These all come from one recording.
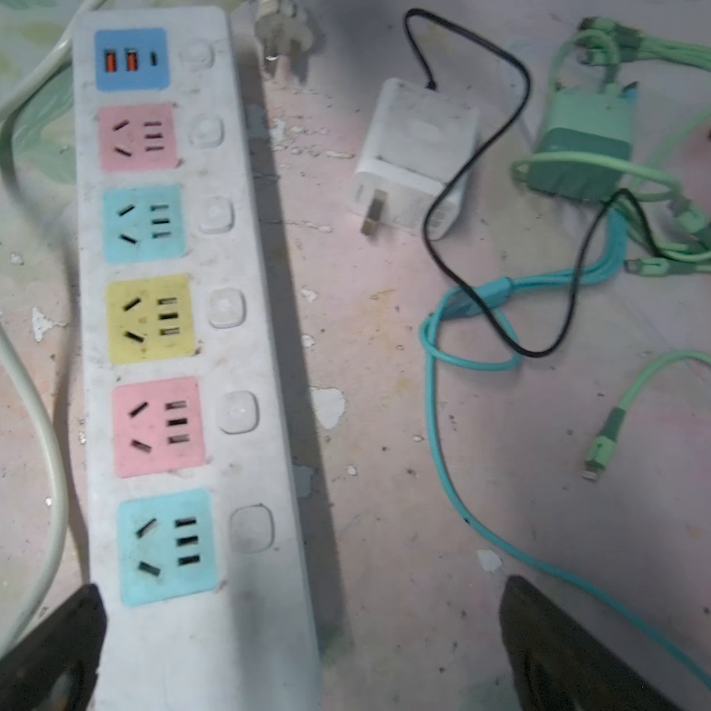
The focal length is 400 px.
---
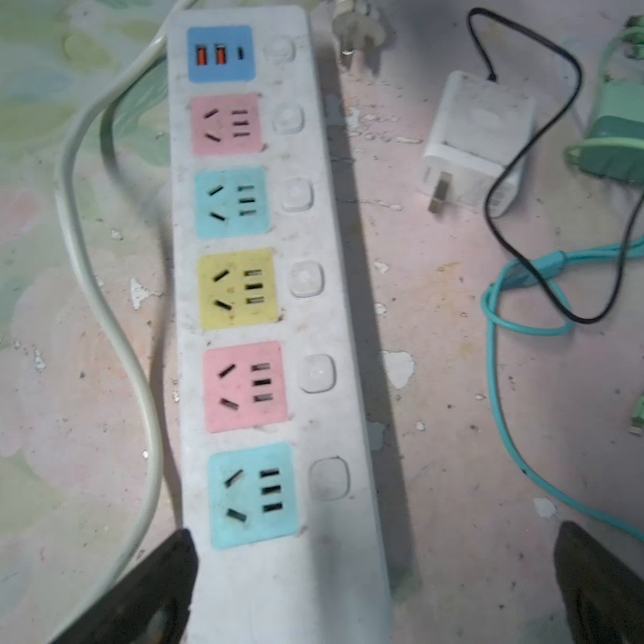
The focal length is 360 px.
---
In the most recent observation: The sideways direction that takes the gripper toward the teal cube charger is right.
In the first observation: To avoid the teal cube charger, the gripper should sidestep left.
